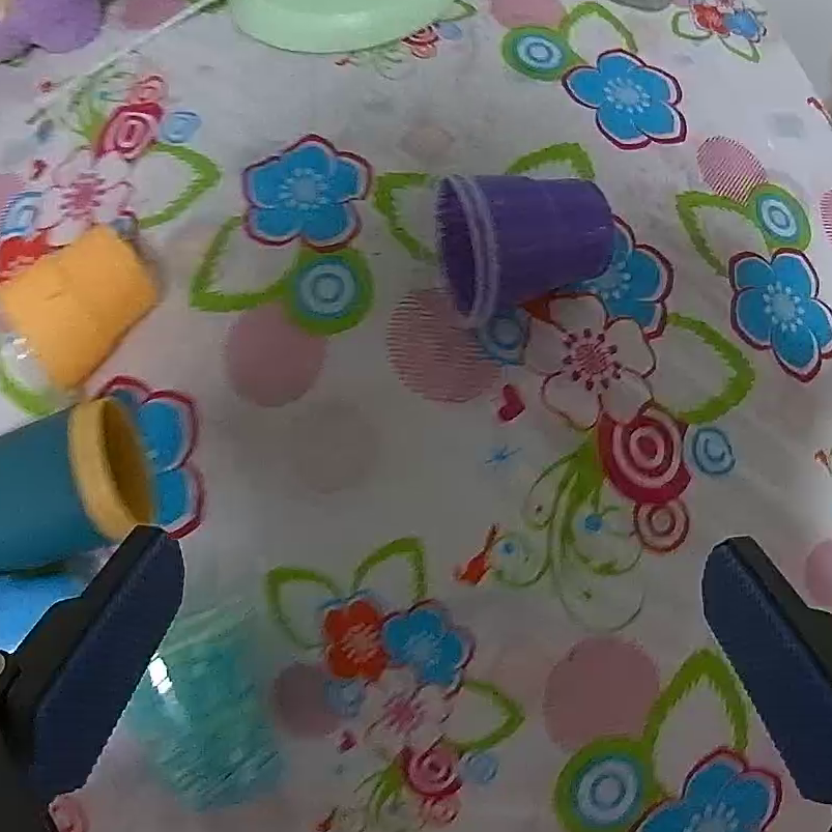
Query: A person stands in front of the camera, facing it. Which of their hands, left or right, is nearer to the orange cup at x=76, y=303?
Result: right
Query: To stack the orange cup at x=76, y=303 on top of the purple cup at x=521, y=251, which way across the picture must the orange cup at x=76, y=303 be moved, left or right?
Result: right
